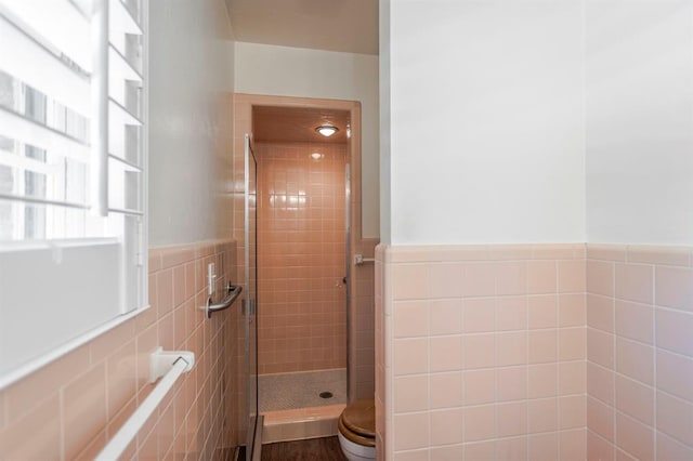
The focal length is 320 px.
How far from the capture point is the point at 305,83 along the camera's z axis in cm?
207

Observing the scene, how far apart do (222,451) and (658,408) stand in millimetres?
1544

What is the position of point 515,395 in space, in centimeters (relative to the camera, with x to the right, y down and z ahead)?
(51, 50, 97)

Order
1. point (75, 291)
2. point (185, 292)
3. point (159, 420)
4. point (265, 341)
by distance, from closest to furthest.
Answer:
point (75, 291) < point (159, 420) < point (185, 292) < point (265, 341)

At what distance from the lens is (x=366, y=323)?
2.15m

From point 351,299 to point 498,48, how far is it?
5.29 ft

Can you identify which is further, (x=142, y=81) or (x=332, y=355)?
(x=332, y=355)

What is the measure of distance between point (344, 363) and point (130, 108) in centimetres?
290

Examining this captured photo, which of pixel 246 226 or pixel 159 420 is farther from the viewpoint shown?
pixel 246 226

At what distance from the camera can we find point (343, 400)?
2.44 m

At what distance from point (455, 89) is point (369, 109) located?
1.28 m

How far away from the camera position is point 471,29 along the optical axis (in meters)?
0.97

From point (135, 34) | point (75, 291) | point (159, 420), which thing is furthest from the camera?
point (159, 420)

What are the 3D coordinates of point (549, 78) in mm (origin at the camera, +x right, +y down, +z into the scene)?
(634, -475, 1006)

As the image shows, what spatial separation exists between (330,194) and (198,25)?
208 cm

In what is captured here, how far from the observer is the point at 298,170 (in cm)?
310

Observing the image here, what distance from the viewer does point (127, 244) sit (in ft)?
1.69

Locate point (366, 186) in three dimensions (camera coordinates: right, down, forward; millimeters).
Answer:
(134, -294, 2158)

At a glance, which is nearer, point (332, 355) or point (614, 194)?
point (614, 194)

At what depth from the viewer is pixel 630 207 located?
87cm

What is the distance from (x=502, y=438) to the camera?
0.96 meters

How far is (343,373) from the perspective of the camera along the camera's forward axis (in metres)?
2.96

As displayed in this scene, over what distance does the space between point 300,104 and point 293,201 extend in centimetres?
118
